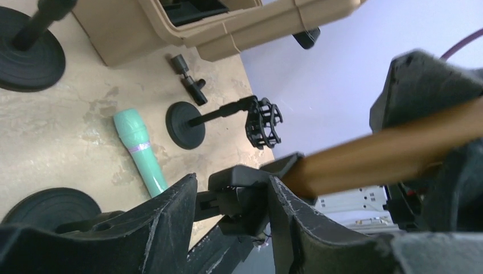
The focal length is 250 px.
<question>Does the tan case at pixel [130, 28] need to move down or up in the image so that it reaches the black round-based stand at pixel [187, 135]?</question>
<answer>Down.</answer>
<question>Does the tan case at pixel [130, 28] have to move farther from or closer to the camera to get to the black round-based stand at pixel [187, 135]?</question>
<answer>Farther.</answer>
<question>Is the teal microphone down or up from the tan case at pixel [130, 28] as it appears in the image?</question>
<answer>Down.</answer>
